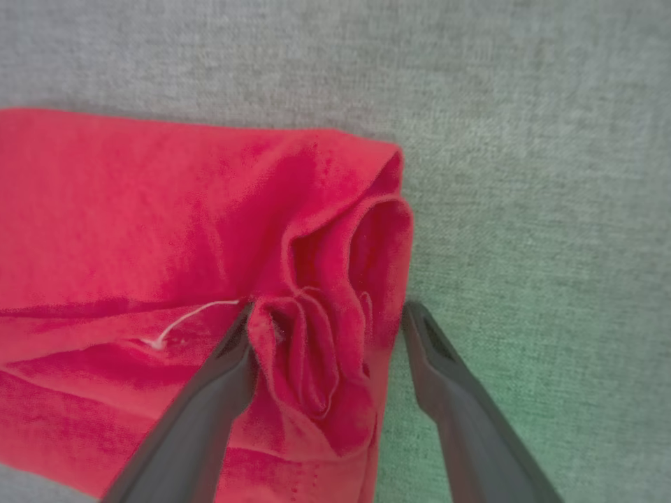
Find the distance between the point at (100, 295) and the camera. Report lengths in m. 0.100 m
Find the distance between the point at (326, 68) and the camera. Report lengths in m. 0.090 m
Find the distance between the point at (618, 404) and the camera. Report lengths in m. 0.092 m
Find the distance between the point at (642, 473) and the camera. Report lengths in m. 0.093 m
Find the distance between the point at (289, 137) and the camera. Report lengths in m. 0.085 m
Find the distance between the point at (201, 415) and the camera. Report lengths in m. 0.066 m
